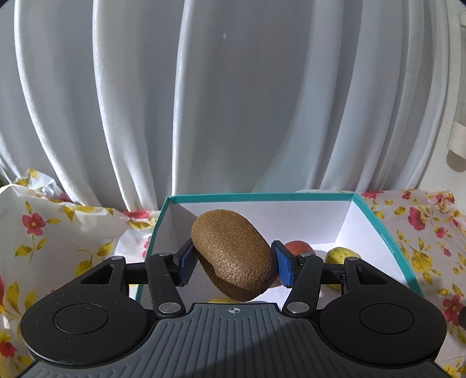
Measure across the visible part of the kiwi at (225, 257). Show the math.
True size: about 3.9 cm
Endpoints: (205, 271), (260, 234)
Size in the image = sqrt((260 - 205)^2 + (271 - 234)^2) = 66 px
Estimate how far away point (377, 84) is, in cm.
34.5
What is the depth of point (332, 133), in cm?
42.4
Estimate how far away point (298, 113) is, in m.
0.39
